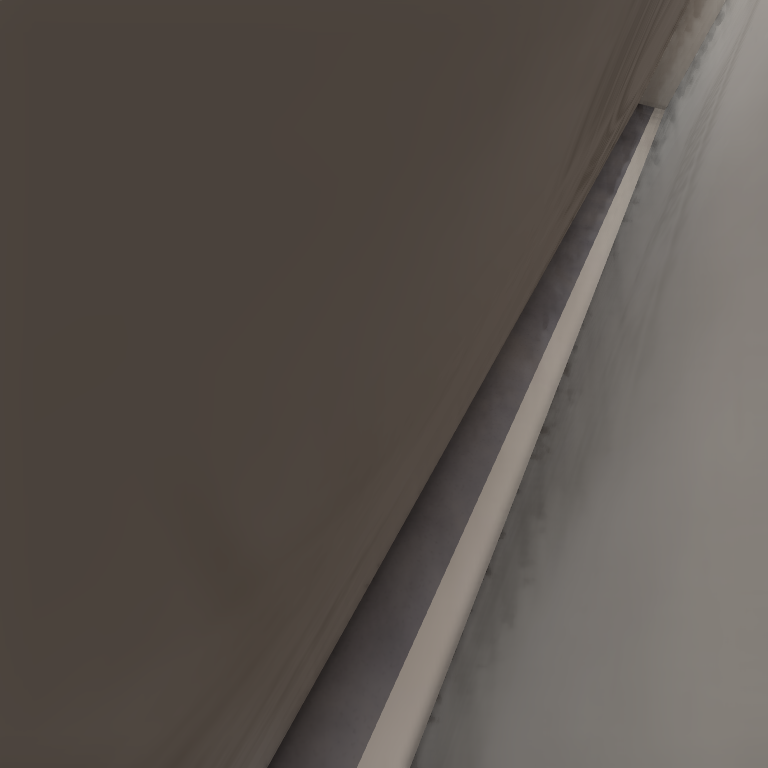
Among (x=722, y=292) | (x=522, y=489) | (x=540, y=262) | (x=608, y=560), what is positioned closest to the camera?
(x=608, y=560)

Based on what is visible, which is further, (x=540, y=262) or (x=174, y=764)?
(x=540, y=262)

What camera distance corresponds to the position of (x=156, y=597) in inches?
3.06

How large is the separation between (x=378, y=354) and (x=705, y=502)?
7.84 inches

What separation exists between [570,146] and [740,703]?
0.383 metres

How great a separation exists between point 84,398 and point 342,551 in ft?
0.764

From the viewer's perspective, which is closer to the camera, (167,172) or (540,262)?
(167,172)

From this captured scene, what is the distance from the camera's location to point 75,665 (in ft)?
0.213

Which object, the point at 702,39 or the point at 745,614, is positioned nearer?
the point at 745,614

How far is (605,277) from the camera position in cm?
110.3

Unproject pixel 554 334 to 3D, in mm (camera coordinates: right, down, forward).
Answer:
(460, -133, 1055)

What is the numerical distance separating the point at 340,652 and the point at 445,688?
0.514 feet

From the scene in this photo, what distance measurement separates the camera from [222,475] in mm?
79

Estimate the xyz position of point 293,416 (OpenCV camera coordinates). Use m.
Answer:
(-0.022, 0.008, 0.095)

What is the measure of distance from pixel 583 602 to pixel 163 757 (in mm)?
265

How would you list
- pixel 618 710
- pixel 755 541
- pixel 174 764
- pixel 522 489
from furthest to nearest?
pixel 522 489, pixel 618 710, pixel 755 541, pixel 174 764

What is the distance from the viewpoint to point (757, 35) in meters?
0.710

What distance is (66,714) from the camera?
69mm

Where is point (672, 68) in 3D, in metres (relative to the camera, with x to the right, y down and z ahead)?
(1.676, -1.833, 2.274)

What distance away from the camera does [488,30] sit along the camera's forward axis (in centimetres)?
9.4

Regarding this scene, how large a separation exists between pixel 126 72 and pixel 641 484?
0.340 meters

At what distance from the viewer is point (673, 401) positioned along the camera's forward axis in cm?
30.0

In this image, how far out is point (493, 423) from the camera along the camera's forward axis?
859mm
